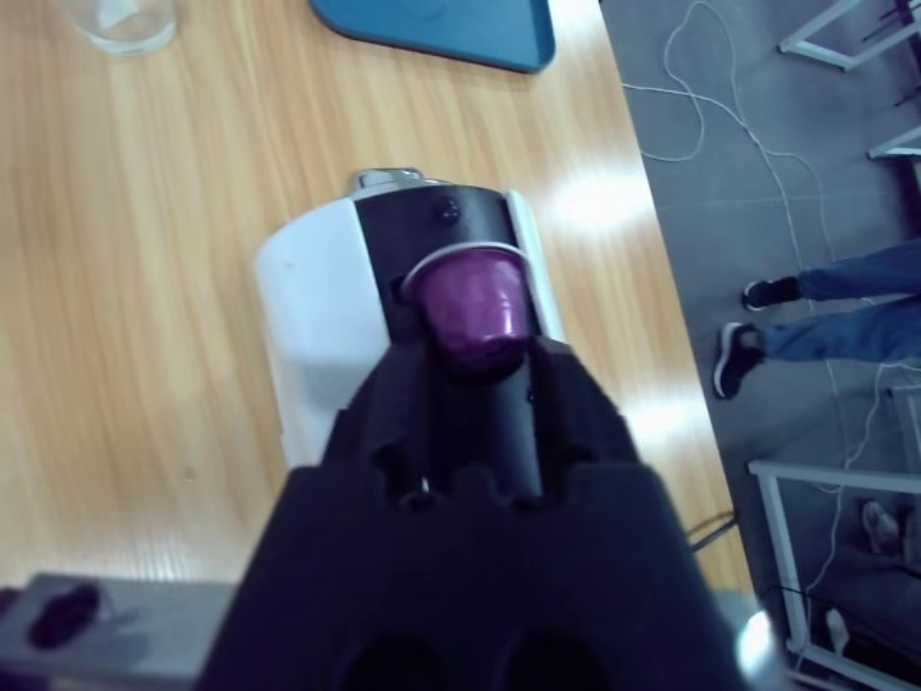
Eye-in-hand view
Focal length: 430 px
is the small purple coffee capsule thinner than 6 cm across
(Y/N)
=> Y.
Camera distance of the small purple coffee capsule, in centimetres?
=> 11.5 cm.
